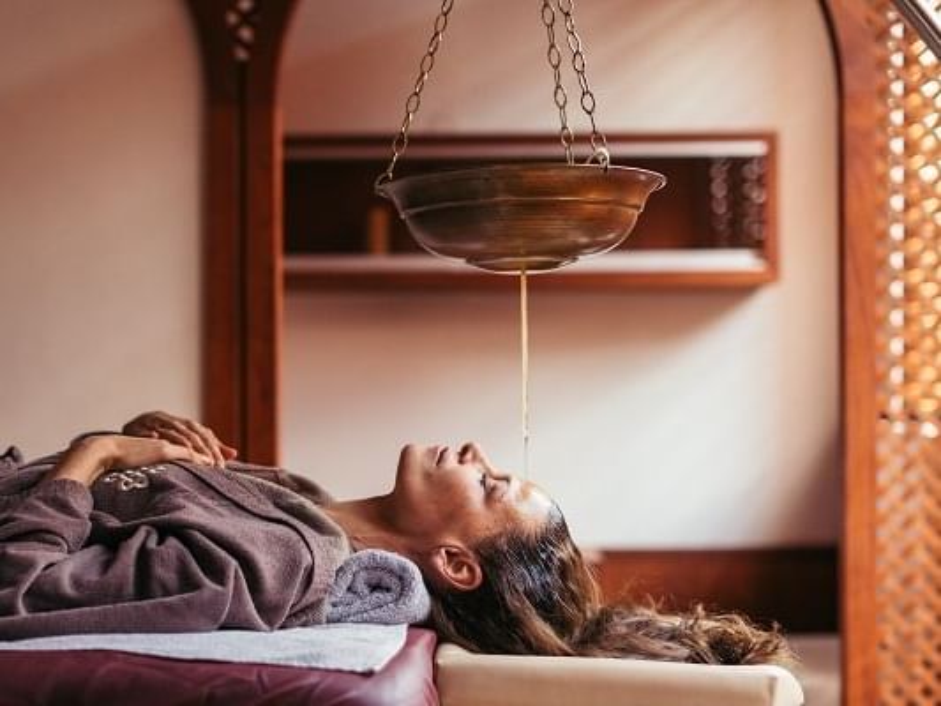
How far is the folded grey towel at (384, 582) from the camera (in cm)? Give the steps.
Endpoints: (328, 600), (430, 600)
True span: about 17.0 cm
Apparent span = 430 - 328 = 102 px
Focal length: about 1570 px
Depth = focal length * true span / apparent span = 1570 * 17.0 / 102 = 261.7 cm
